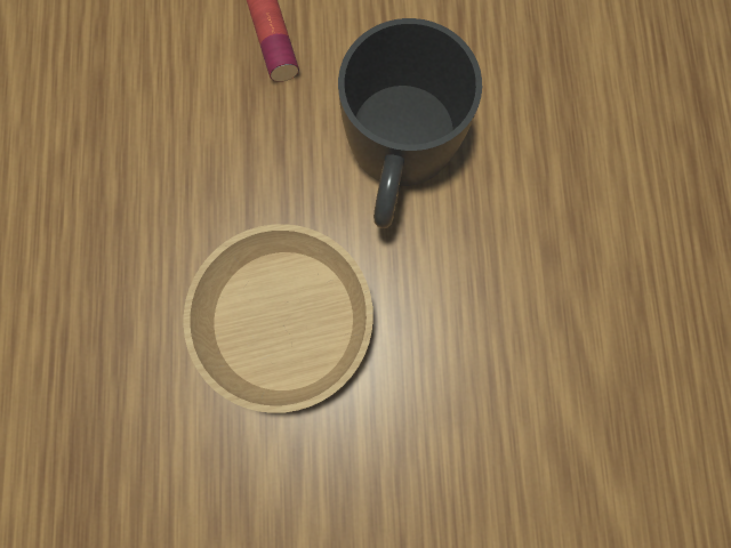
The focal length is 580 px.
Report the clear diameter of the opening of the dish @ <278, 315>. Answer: ~9 cm
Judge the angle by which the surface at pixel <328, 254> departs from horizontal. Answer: ~69°
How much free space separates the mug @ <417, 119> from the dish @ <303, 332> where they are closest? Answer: ~2 cm
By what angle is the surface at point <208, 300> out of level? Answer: ~67°
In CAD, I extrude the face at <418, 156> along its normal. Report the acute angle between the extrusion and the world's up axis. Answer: ~89°
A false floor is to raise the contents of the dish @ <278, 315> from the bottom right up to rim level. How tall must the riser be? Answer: ~2 cm
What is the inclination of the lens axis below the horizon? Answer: ~79°
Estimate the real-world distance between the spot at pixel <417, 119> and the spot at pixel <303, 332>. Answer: ~14 cm
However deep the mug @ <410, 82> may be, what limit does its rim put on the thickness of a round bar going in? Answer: ~6 cm
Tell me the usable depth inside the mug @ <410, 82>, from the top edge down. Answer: ~6 cm
